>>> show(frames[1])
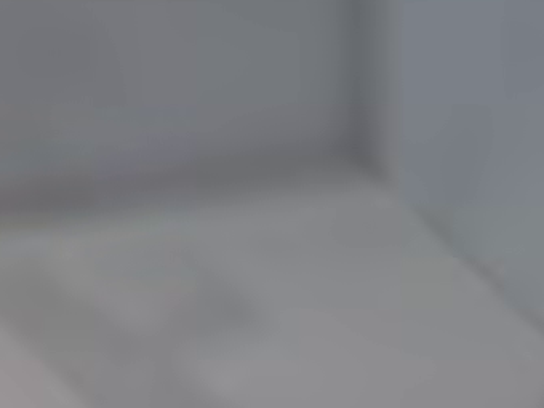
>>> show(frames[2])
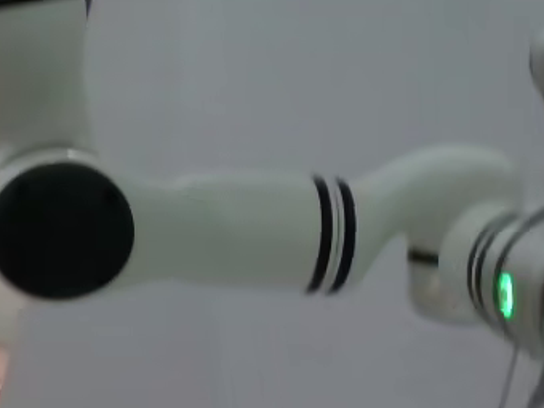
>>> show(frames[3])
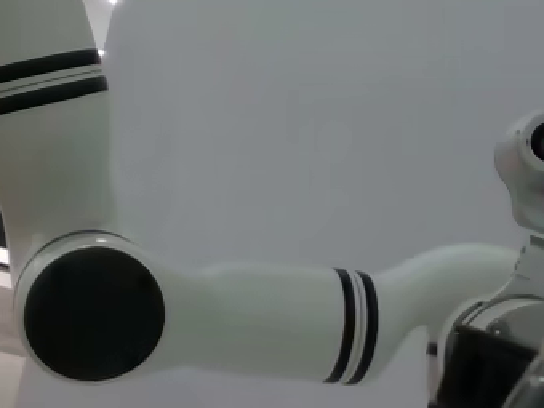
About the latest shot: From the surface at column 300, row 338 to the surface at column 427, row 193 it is 33.9 cm.
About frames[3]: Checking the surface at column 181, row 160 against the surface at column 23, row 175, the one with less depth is the surface at column 23, row 175.
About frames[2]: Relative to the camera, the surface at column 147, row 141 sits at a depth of 76.7 cm.
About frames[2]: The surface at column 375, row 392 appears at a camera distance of 75.3 cm.
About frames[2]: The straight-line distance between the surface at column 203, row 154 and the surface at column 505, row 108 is 23.5 cm.
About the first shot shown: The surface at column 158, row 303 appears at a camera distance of 69.2 cm.
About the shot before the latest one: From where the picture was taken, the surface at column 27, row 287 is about 41.2 cm away.
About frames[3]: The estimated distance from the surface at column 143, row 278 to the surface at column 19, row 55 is 10.1 cm.
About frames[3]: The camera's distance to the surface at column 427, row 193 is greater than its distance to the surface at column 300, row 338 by 31.3 cm.
